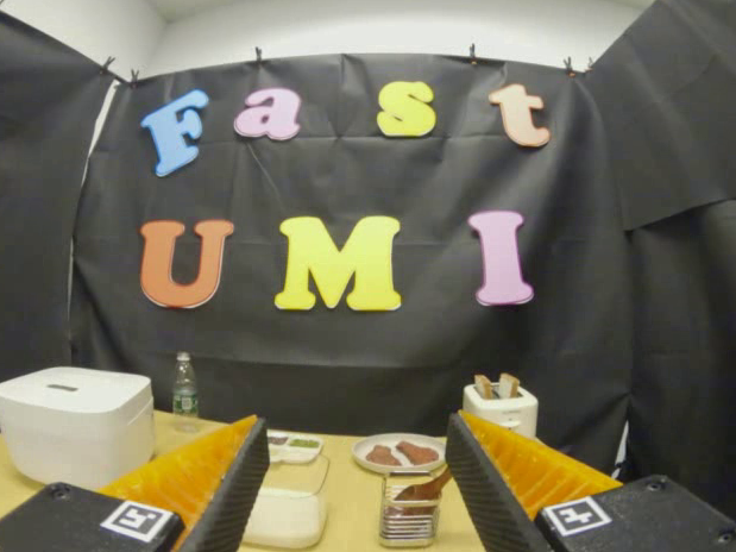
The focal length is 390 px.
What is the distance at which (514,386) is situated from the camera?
0.708 m

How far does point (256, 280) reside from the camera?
1061 millimetres

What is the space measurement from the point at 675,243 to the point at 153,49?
288.0cm

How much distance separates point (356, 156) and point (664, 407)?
1.249 meters

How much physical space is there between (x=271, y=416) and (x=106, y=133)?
1.285 meters

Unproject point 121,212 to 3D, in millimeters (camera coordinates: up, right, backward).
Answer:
(239, -818, -1082)

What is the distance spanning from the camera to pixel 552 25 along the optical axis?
138.1 centimetres

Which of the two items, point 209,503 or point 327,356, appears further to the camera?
point 327,356

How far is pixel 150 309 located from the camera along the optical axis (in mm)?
1033

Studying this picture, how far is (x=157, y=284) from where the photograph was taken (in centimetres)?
104.9

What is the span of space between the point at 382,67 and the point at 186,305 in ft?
3.628

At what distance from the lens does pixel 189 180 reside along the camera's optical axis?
1.119 meters

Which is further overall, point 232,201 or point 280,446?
point 232,201

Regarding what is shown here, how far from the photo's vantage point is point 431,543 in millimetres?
384

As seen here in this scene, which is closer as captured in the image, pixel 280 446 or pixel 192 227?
pixel 280 446

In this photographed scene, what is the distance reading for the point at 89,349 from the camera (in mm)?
1007

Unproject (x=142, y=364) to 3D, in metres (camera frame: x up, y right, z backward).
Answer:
(-0.309, -0.681, -0.998)
